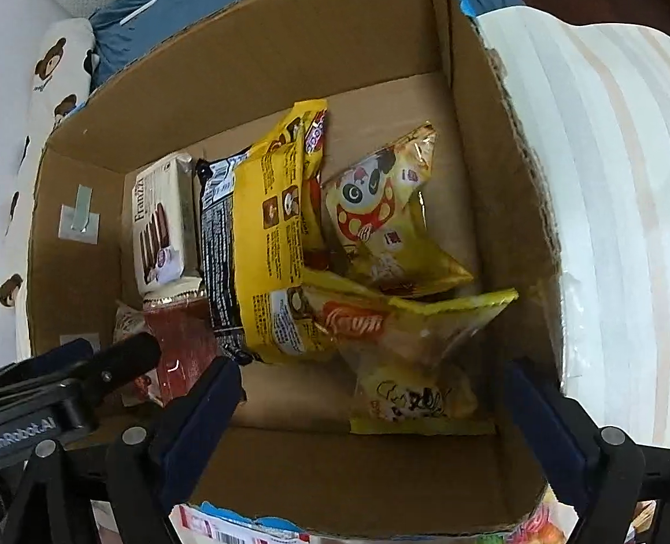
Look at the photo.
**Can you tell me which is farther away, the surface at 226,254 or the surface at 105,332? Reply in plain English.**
From the camera's viewpoint, the farther of the surface at 226,254 and the surface at 105,332 is the surface at 105,332.

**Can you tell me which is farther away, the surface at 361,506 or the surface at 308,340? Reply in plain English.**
From the camera's viewpoint, the farther of the surface at 361,506 and the surface at 308,340 is the surface at 308,340.

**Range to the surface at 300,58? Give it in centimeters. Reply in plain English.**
Measured from the camera, the surface at 300,58 is 20.4 cm away.

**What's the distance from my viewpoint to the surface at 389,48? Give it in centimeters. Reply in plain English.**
From the lens, the surface at 389,48 is about 19.6 cm away.

